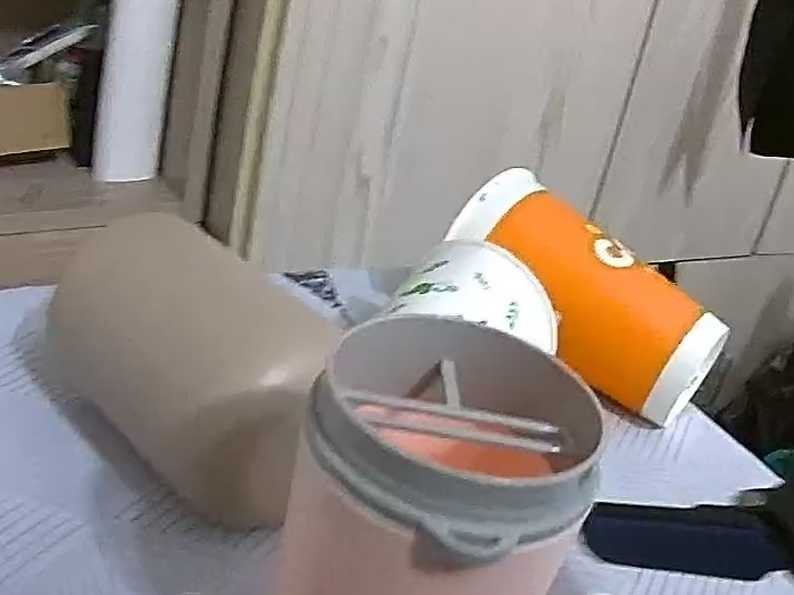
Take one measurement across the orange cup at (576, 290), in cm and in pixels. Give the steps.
Real size ~ 14.3 cm
Edges: (466, 204), (699, 387)
Size in pixels = sqrt((699 - 466)**2 + (387 - 204)**2) = 296 px
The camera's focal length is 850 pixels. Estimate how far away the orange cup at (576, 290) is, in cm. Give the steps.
Depth = focal length * real size / size in pixels = 850 * 14.3 / 296 = 41.1 cm
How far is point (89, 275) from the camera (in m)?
0.28
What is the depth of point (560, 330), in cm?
39.4
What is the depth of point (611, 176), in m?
0.84
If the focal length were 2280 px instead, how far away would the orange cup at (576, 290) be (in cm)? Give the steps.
Depth = focal length * real size / size in pixels = 2280 * 14.3 / 296 = 110.1 cm
